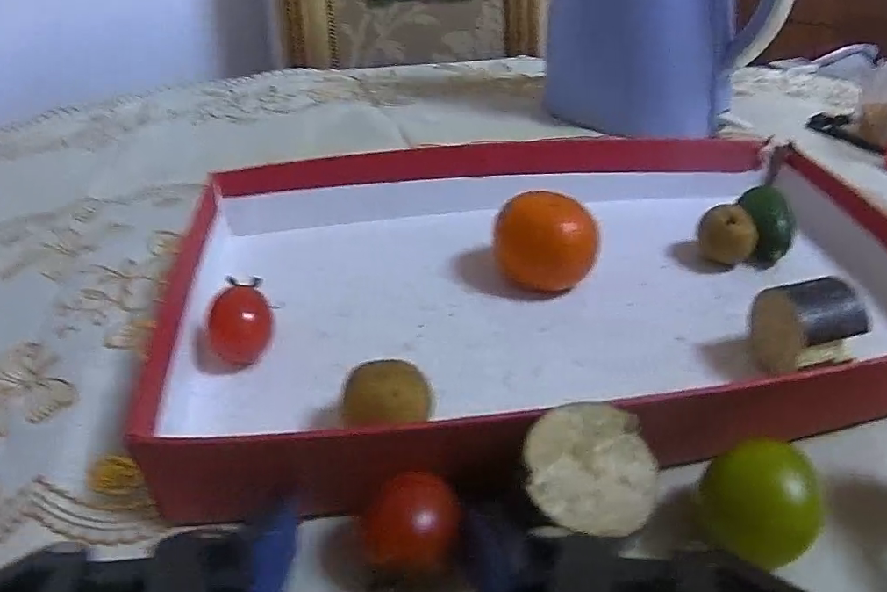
Suppose the picture is reflected across a vertical line. Would the small brown fruit near (727, 234) then sit to the left or right of the red tomato near (410, 520)?

left

When the green fruit near (756, 496) is spotted after the red tomato near (410, 520) during a straight side-to-side glance across the photo, toward which side, right or left, is the glance moving?

right

If a curtain were drawn across the photo starting from the right edge, would the small brown fruit near (727, 234) be hidden before the centre is?

yes

If the cherry tomato near (239, 314) got shoved away from the green fruit near (756, 496), would it move to the right from the camera's view?

no

With equal real widths, which would appear wider in the image: the cherry tomato near (239, 314) or the green fruit near (756, 496)?

the green fruit

Reading the picture as a north-up map, is the red tomato near (410, 520) further south than the small brown fruit near (727, 234)?

yes

